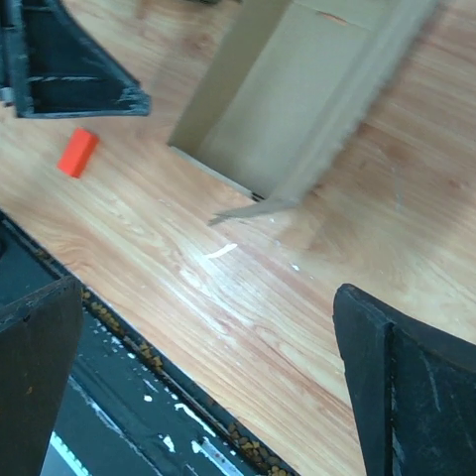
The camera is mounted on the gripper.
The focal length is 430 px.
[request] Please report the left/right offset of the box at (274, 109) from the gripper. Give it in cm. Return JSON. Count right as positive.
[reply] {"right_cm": 5.1}
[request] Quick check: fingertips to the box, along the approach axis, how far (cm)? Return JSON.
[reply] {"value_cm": 26.0}
